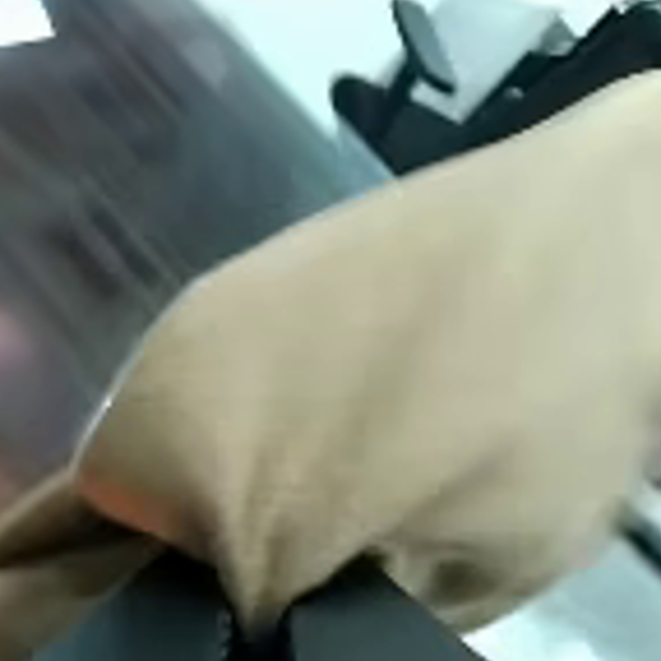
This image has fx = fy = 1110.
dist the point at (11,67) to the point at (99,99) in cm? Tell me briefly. 8.6 cm or so.
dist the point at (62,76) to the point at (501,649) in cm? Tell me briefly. 62.6 cm or so.
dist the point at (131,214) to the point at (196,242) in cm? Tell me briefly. 6.4 cm or so.
